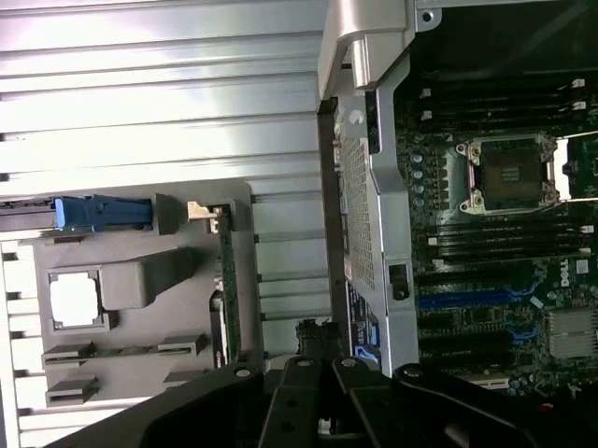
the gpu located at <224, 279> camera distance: 289 mm.
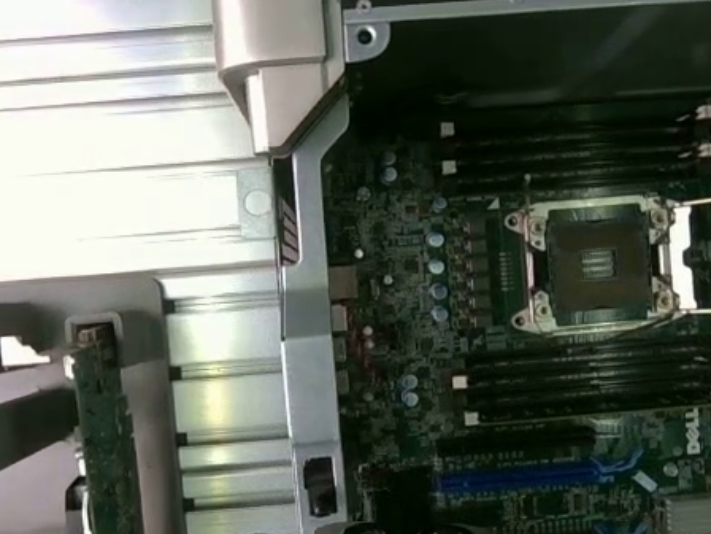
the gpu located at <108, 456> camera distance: 306 mm.
